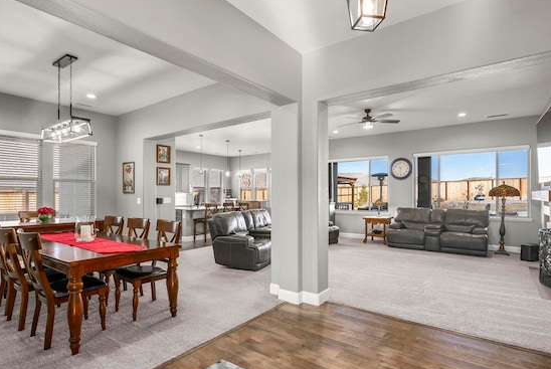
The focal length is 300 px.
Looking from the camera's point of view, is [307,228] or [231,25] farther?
[307,228]

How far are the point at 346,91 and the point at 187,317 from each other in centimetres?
290

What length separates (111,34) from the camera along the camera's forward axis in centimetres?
208

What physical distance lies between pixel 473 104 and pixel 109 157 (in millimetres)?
7391

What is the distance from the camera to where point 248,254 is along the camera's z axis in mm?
4943

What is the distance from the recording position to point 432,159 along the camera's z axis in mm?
7987

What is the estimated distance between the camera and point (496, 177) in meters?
7.16

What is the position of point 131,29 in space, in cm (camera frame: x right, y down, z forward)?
(-93, -99, 199)

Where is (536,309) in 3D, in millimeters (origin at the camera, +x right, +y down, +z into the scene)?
(2923, 1399, 3324)

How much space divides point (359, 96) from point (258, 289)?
8.92 ft

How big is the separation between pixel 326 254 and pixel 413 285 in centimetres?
153

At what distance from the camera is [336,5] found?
2.78 meters

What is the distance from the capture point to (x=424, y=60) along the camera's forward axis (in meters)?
2.83

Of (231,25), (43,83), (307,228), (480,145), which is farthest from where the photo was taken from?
(480,145)

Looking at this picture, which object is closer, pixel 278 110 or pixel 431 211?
pixel 278 110

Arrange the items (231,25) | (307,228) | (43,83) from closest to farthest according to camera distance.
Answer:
(231,25) → (307,228) → (43,83)

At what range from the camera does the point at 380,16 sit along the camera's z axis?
1400mm

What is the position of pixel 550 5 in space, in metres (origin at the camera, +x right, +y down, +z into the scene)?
(2.07, -1.35, 2.29)

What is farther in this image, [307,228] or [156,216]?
[156,216]

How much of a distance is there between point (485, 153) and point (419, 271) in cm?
420

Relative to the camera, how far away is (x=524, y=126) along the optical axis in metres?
6.66

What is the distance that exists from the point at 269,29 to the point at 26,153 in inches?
201

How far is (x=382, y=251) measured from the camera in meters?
6.62
